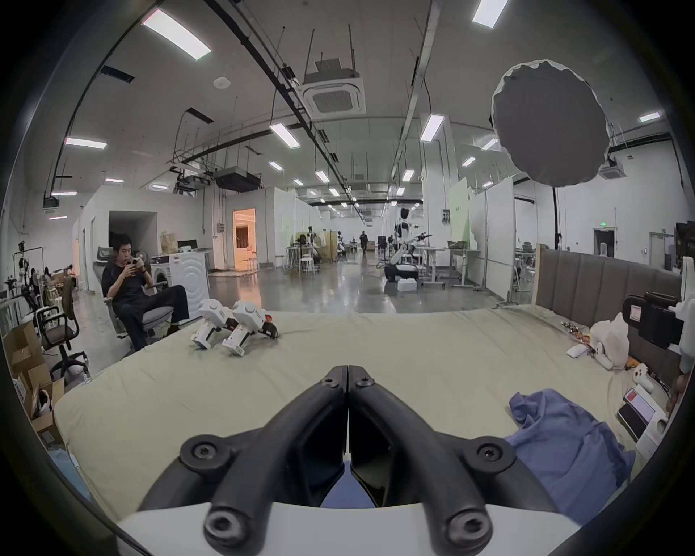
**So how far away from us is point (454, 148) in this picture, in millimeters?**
4875 mm

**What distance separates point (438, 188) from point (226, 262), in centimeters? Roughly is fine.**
743 cm

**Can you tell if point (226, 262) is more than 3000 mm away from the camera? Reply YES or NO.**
YES

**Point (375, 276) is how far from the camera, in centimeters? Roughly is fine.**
487 cm

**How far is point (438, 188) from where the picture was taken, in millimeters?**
5192 mm

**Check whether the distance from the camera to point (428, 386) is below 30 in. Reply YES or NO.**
YES

